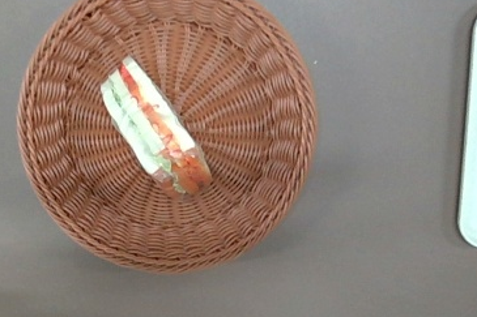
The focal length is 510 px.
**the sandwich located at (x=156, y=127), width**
The estimated width of the sandwich located at (x=156, y=127) is 4.9 centimetres.

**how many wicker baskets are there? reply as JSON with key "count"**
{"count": 1}

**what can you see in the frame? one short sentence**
A wrapped sandwich, a round brown wicker basket, and part of a white object with rounded corners at the right edge.

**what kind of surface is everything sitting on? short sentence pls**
Everything is on a plain grey surface.

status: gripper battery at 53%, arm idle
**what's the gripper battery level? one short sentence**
The gripper battery is at 53%.

